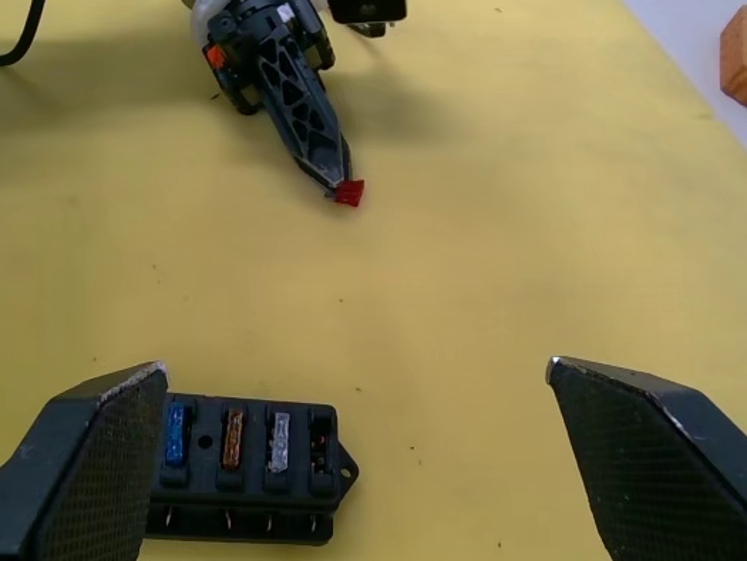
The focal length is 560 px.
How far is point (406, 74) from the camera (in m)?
0.34
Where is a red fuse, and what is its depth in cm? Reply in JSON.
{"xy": [235, 417], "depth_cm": 18.3}
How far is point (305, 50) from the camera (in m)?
0.29
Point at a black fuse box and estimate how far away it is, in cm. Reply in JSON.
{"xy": [226, 483], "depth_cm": 17.4}
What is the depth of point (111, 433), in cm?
7.6
